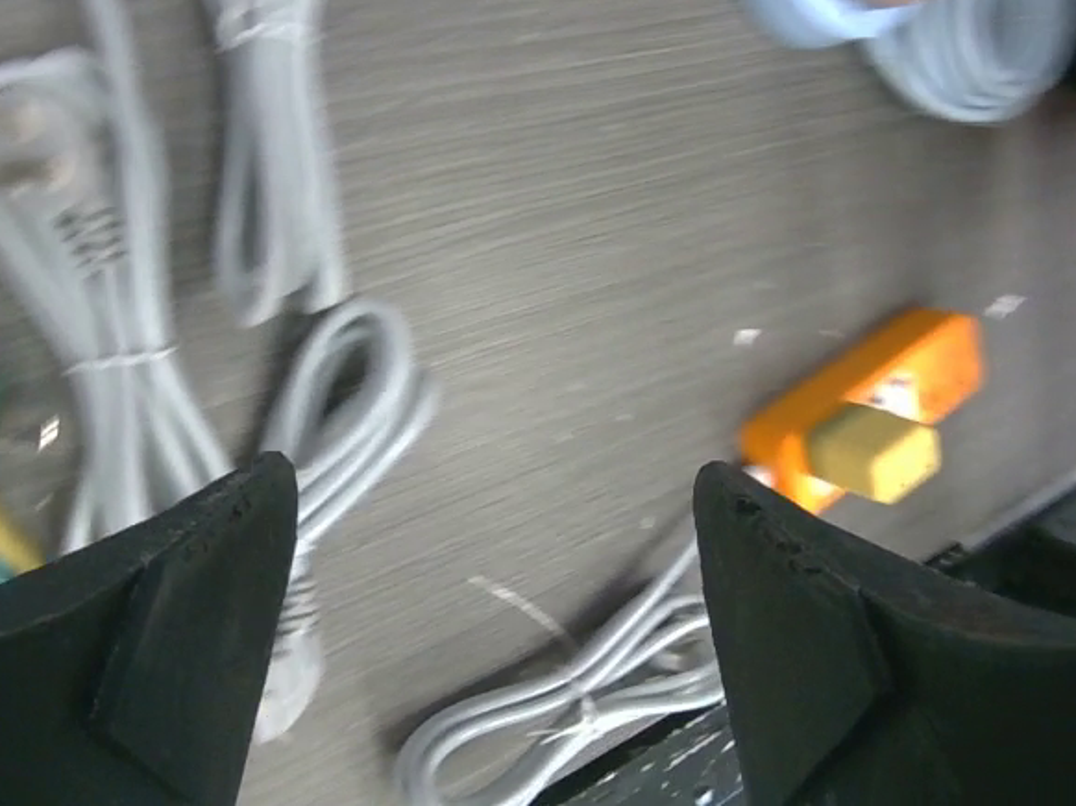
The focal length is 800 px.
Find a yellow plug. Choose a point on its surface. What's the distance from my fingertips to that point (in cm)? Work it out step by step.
Where the fingertips would meet: pixel (491, 464), depth ~ 14.9 cm
Yellow plug: pixel (871, 446), depth ~ 36.5 cm
Forward = object depth - fingertip depth = 36.5 - 14.9 = 21.6 cm
Right of the fingertips ~ 17.1 cm
Down from the fingertips ~ 1.8 cm
Total distance = sqrt(forward**2 + right**2 + down**2) = sqrt(21.6**2 + 17.1**2 + 1.8**2) = 27.6 cm
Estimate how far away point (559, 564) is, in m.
0.374
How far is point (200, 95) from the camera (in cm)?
26.4
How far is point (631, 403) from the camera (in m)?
0.378
